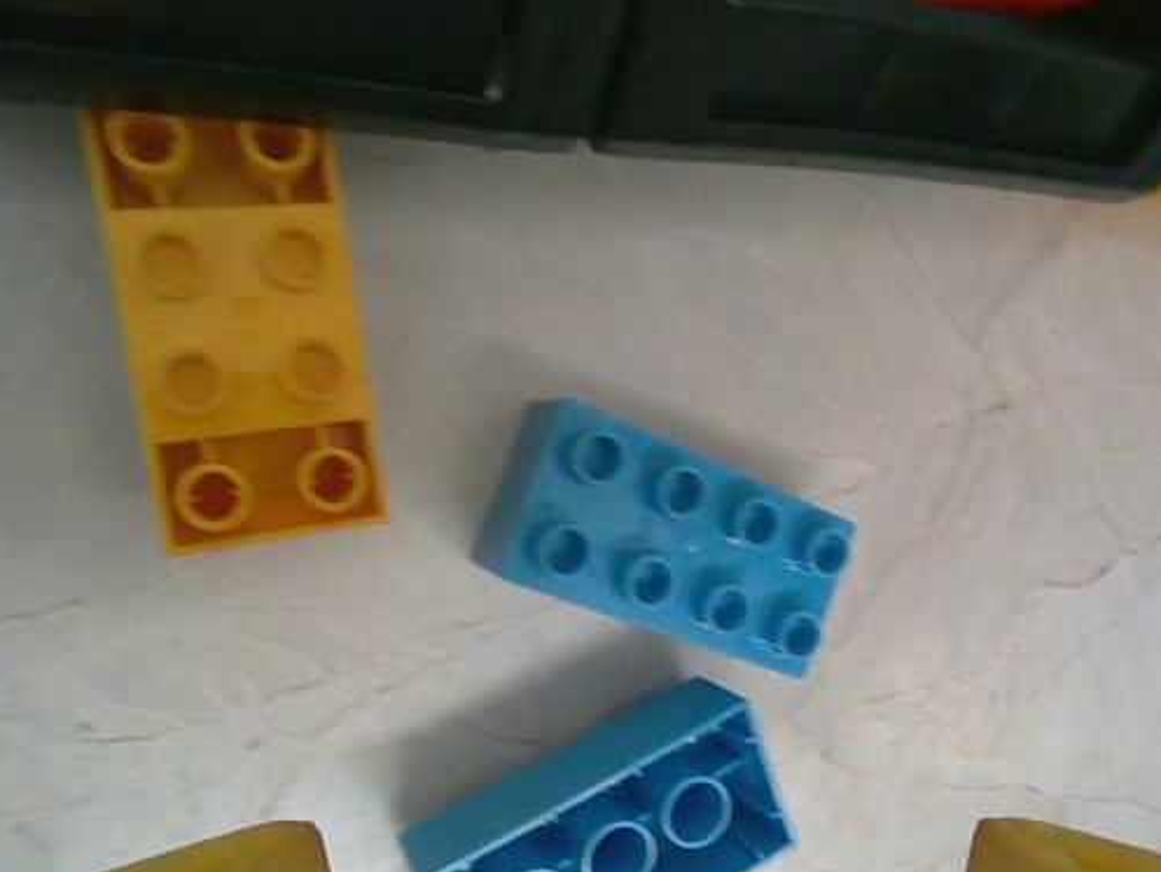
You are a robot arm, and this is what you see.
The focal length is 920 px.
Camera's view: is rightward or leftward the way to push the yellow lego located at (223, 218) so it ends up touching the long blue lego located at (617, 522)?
rightward
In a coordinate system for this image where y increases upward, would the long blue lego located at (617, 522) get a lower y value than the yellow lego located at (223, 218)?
yes
